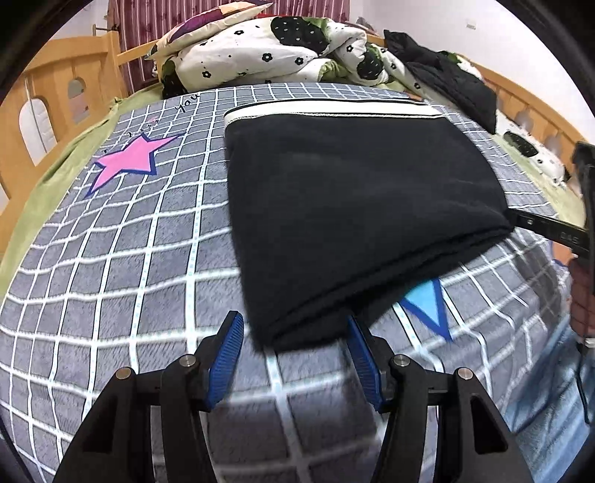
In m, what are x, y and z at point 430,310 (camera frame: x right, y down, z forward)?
(0.091, 0.035, 0.131)

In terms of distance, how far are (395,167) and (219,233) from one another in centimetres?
16.4

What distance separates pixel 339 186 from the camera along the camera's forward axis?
15.6cm

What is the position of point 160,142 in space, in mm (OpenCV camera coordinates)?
(-212, -184, 285)

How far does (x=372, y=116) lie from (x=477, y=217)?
0.605 ft

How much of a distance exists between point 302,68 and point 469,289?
643 mm

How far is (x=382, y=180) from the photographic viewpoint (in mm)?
166

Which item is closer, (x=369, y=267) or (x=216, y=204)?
(x=369, y=267)

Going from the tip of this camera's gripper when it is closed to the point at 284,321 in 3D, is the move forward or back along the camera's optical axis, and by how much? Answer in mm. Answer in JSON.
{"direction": "back", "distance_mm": 21}

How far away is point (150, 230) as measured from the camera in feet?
0.559

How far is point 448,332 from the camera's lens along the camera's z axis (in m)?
0.117

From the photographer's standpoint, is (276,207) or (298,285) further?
(276,207)

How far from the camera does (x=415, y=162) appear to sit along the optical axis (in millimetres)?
193

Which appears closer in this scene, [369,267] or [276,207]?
[369,267]

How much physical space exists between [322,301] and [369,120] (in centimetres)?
23.9

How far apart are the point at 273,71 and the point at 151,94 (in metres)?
0.497

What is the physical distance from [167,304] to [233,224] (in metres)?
0.071

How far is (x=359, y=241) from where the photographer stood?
12.9 cm

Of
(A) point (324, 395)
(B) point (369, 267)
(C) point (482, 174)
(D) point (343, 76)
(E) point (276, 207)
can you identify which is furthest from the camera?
(D) point (343, 76)

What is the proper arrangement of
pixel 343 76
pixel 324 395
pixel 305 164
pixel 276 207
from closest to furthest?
pixel 324 395 < pixel 276 207 < pixel 305 164 < pixel 343 76

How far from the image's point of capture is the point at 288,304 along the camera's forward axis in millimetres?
112

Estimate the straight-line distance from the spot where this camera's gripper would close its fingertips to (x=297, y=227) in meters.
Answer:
0.053

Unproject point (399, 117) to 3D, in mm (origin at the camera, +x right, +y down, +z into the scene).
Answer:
(143, -190, 244)

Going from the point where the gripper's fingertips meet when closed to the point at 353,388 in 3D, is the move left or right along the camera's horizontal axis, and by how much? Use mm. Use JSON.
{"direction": "right", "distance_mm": 30}

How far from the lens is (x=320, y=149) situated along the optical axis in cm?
19.0

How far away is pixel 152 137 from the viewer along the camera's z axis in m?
0.302

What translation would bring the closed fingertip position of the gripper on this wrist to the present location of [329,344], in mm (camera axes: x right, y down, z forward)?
(20, 12, -14)
